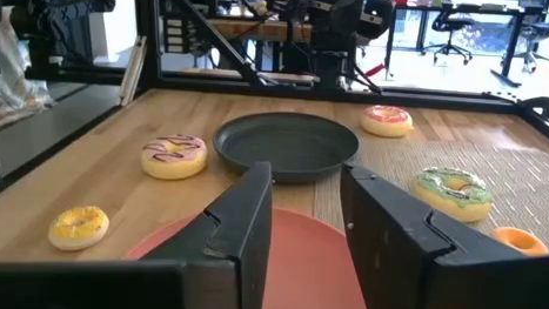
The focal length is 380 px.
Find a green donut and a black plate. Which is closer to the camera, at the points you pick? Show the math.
Green donut: at (473, 194), depth ≈ 39.3 cm
Black plate: at (306, 143), depth ≈ 55.1 cm
Compare the depths: 39.3 < 55.1
Closer: green donut
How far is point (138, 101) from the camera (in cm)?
71.6
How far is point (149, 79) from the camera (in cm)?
77.9
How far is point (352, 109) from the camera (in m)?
0.718
